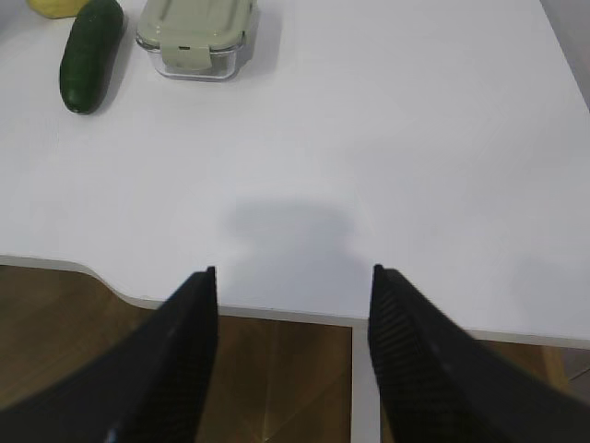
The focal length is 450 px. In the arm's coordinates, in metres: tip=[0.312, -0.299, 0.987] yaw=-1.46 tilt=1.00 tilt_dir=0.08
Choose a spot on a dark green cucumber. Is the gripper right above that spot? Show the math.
Dark green cucumber: pixel (97, 28)
Where the gripper would land: (270, 417)
Offset right in the image ~ -0.178 m
Offset up in the image ~ 0.355 m
Image right, in the arm's axes = (cos(yaw), sin(yaw)) = (cos(-1.46), sin(-1.46)) = (0.111, -0.994)
Image up, in the arm's axes = (-sin(yaw), cos(yaw)) = (0.994, 0.111)
Move = offset right * image right + offset up * image up = -0.178 * (0.111, -0.994) + 0.355 * (0.994, 0.111) = (0.333, 0.216) m
Goal = tip + move = (0.312, -0.299) + (0.333, 0.216) = (0.645, -0.083) m
Length of the move = sqrt(0.333**2 + 0.216**2) = 0.397 m
Lined up (within 0.02 m)? 0.397 >= 0.02, so no
